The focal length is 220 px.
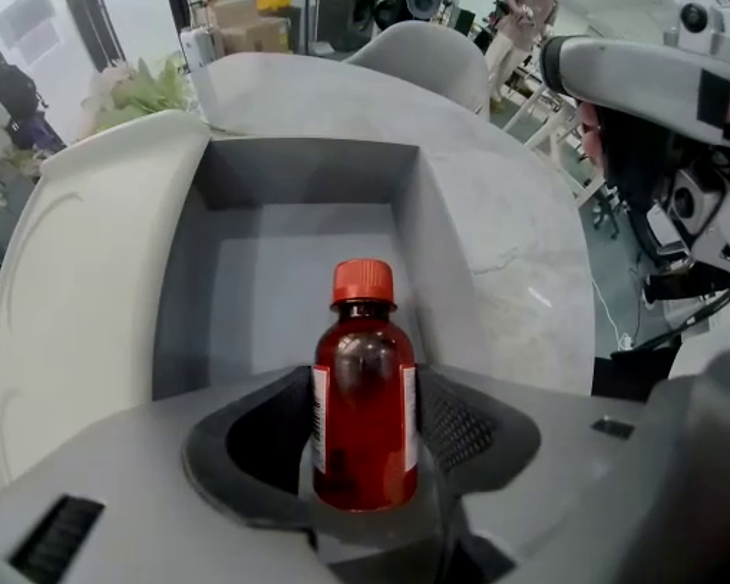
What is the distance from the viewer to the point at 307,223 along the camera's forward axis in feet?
0.464

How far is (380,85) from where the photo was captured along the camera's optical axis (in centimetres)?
22.0

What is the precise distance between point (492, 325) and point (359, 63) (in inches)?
24.64

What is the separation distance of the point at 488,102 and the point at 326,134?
0.453 m

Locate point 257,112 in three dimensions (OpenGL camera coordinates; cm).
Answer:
(-11.8, 19.1, -17.2)

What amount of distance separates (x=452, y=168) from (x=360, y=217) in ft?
0.396

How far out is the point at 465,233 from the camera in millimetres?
166

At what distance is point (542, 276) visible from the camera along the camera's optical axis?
0.552 ft

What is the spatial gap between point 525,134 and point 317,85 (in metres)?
2.688

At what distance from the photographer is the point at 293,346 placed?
0.120m

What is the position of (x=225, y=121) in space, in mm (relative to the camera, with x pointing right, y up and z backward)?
(-148, 176, -162)

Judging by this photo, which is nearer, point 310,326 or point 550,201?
point 310,326

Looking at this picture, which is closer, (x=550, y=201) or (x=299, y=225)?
(x=299, y=225)

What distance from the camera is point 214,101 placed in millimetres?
171

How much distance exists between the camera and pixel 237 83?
0.188 m

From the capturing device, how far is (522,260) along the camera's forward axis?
169mm

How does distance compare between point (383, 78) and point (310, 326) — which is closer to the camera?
point (310, 326)
